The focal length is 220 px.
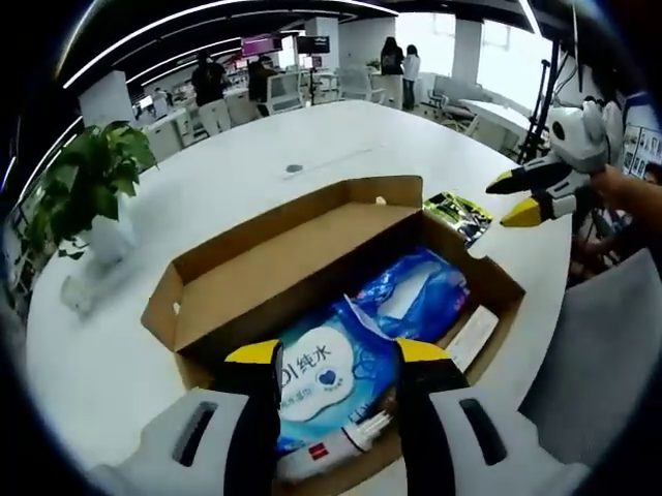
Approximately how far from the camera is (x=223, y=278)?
0.229 meters

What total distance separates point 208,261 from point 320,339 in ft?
0.612

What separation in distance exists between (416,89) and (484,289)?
5111 mm

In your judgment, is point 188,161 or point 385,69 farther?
point 385,69

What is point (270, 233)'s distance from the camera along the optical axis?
0.302 meters

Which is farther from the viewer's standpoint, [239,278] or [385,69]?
[385,69]

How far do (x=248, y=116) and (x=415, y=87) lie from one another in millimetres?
3546

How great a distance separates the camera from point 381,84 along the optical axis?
3.019 metres

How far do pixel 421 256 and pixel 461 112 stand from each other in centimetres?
393.6

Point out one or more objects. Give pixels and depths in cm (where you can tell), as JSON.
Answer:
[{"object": "window", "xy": [497, 52]}, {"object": "soft blue-and-white plastic wipes pack", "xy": [357, 357], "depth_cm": 18.3}, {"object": "open brown cardboard shoe box", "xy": [259, 271], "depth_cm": 22.0}]

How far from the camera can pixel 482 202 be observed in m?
0.389

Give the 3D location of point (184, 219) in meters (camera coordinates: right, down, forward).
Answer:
(-0.326, -0.055, 0.377)

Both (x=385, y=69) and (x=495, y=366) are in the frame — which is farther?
(x=385, y=69)

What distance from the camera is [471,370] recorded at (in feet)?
0.449

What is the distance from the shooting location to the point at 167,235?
13.72 inches

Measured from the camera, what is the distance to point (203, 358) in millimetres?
146

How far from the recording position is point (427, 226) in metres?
0.235

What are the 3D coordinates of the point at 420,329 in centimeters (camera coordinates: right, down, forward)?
(7.5, 7.6, 18.0)
